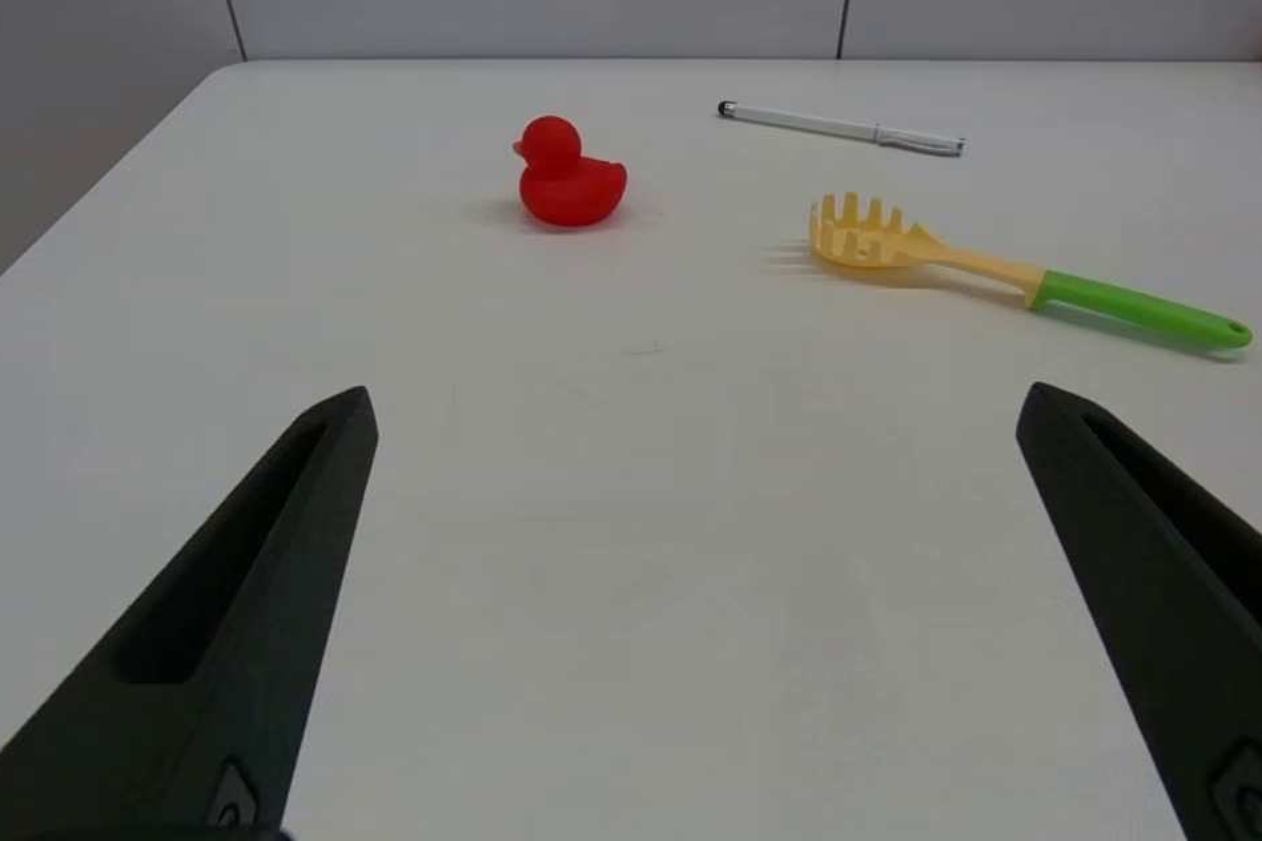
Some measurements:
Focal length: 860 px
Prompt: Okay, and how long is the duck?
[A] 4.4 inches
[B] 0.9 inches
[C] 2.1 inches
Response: C

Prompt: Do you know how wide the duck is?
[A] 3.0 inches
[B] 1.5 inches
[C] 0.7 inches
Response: B

